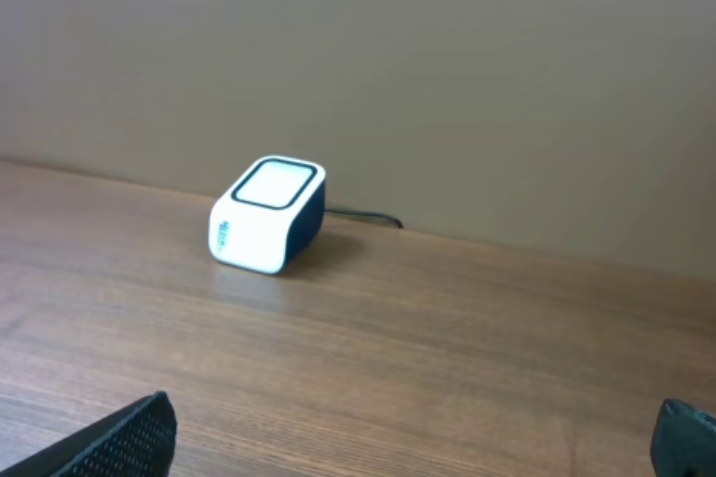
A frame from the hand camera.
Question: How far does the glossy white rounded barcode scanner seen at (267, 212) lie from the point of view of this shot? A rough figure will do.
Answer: The picture puts the glossy white rounded barcode scanner seen at (267, 212) at a depth of 50 centimeters.

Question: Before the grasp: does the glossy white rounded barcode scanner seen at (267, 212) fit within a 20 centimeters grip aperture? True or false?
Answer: True.

